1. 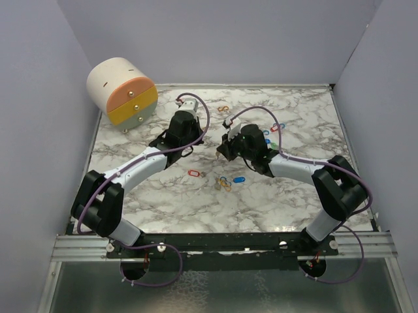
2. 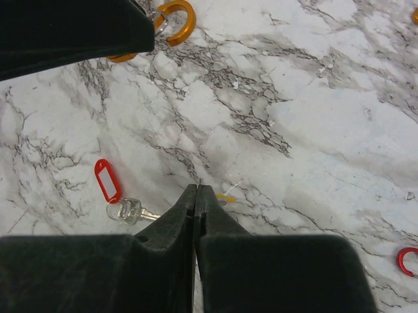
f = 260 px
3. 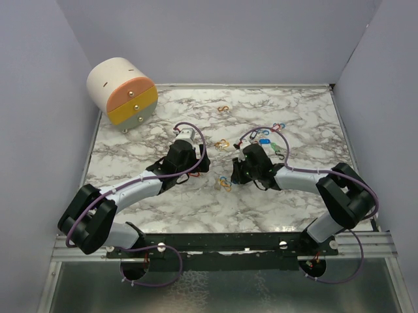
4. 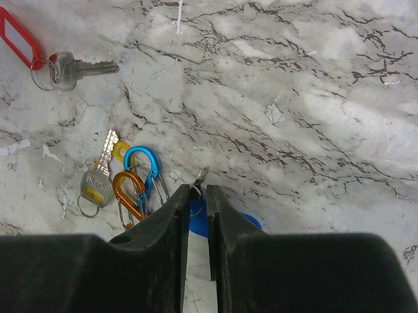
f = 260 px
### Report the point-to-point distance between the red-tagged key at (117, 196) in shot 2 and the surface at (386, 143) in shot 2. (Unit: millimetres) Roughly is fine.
253

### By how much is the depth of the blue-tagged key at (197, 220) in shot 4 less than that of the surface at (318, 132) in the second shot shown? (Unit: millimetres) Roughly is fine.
86

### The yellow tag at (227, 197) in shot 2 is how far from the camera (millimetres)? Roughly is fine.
238

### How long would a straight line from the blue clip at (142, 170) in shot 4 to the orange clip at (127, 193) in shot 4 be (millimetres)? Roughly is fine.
19

